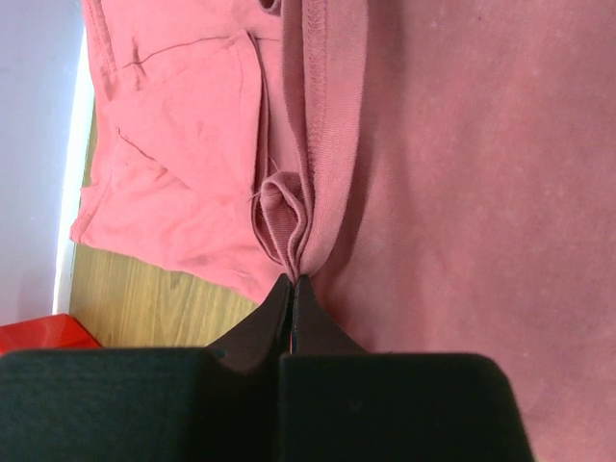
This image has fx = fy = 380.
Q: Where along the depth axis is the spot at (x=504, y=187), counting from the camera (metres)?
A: Approximately 0.148m
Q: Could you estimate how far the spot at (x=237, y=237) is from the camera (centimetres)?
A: Approximately 23.6cm
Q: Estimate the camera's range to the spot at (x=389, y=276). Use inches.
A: Approximately 6.8in
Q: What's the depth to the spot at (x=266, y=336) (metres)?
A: Approximately 0.087m
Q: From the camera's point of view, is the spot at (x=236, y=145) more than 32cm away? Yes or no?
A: No
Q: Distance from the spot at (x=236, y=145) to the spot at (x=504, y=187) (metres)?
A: Approximately 0.144m
